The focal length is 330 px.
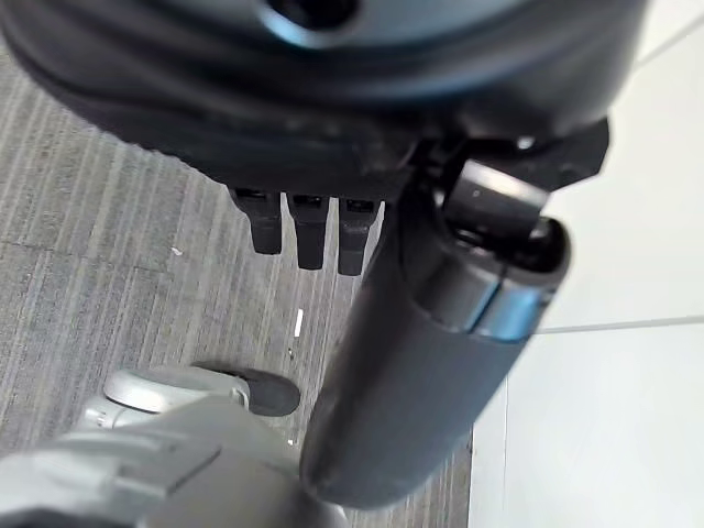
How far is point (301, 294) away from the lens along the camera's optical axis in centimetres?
65.0

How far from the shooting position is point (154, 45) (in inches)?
1.56

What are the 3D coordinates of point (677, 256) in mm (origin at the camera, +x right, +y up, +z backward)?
(404, 25, -435)

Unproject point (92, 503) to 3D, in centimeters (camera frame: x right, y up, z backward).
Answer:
(-7.5, -6.2, -9.1)

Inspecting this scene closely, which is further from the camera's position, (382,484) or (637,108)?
(637,108)

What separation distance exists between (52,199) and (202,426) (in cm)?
60.7

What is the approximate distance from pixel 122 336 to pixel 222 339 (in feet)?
0.49

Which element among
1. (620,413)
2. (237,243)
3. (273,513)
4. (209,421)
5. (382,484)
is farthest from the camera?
(237,243)

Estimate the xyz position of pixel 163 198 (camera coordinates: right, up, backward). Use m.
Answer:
(-0.359, 0.137, -0.589)

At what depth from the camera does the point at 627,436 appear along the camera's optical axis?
1.498 ft

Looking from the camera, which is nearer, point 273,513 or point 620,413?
point 273,513

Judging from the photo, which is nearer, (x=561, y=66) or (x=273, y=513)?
(x=561, y=66)

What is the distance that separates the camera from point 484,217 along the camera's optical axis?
51 millimetres

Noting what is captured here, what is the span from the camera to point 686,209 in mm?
432

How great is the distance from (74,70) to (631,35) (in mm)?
72

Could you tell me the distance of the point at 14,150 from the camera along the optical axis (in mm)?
517

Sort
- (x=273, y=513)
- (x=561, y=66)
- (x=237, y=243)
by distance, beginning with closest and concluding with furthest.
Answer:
(x=561, y=66) < (x=273, y=513) < (x=237, y=243)

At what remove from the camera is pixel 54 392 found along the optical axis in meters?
0.50

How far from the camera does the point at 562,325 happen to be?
0.58 m

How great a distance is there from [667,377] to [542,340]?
0.21 metres

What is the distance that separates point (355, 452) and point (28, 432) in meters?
0.66

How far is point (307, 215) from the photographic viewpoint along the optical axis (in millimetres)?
128

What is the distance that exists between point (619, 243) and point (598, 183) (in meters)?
0.12
